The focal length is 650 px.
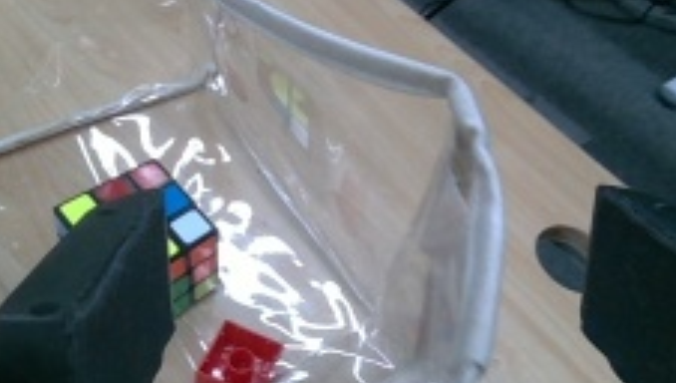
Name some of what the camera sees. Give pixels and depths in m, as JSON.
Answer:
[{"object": "cube", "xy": [183, 231], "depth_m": 0.299}]

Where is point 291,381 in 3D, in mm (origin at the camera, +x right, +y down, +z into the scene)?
(-23, 95, 326)

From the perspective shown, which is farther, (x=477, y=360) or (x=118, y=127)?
(x=118, y=127)

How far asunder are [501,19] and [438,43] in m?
1.293

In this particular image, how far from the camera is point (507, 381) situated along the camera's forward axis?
0.351 meters

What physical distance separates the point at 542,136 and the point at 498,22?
1327mm

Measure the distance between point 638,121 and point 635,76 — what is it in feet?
0.553

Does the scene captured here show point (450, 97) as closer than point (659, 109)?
Yes

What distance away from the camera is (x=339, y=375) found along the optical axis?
33.3cm

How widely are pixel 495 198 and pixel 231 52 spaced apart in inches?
13.48

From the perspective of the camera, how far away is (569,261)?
1.359 feet

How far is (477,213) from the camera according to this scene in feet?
0.518

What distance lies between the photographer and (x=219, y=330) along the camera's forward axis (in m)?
0.310

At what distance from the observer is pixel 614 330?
0.301 ft

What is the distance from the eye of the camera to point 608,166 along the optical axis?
1455mm

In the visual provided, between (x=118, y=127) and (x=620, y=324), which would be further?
(x=118, y=127)

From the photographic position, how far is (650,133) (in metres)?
1.548

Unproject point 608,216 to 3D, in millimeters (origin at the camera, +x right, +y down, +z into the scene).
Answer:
(38, 4, 92)
